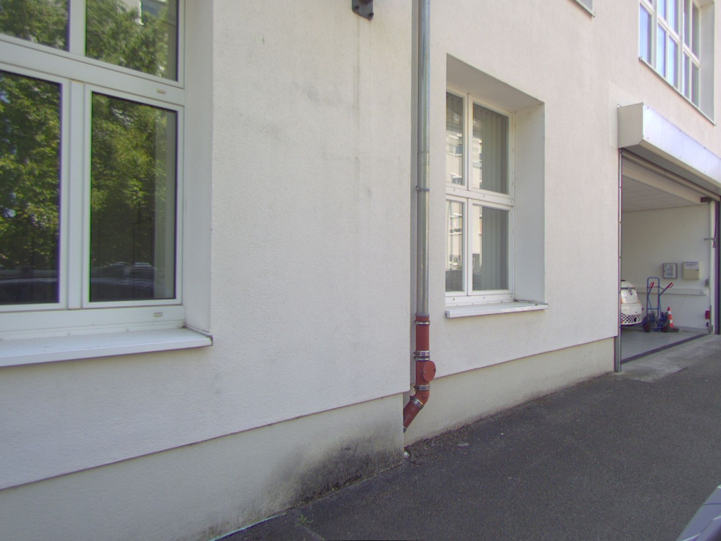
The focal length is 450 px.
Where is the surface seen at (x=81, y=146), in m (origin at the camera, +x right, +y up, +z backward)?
(-1.51, 0.65, -2.46)

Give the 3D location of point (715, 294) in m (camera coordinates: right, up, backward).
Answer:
(8.57, -0.54, -10.54)

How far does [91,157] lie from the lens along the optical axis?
2513 mm

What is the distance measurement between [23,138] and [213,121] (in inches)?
206

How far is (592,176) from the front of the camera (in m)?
5.87

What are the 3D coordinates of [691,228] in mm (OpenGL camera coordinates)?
(8227, 1008, -10888)

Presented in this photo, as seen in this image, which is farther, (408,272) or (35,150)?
(35,150)

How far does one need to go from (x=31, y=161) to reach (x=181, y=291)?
5.02 metres

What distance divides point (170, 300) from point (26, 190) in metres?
4.93

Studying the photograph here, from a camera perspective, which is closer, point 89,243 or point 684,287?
point 89,243

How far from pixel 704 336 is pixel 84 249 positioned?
11.9 meters

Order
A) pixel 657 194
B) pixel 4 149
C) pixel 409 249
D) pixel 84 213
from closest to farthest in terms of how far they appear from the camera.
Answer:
pixel 84 213 → pixel 409 249 → pixel 4 149 → pixel 657 194

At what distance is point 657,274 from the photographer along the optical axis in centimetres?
1148

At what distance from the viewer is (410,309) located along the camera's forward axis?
12.1 ft

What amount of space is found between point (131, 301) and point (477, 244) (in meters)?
3.93

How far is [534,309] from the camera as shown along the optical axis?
4.92 metres

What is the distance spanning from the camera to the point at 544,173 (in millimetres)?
5126

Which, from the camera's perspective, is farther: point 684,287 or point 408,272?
point 684,287

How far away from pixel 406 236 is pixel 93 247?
2.09m

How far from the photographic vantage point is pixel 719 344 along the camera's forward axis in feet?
28.9

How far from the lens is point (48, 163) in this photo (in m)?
6.31

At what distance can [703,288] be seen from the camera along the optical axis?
10.7 meters

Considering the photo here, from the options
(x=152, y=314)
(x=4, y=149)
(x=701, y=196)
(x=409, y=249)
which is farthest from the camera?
(x=701, y=196)
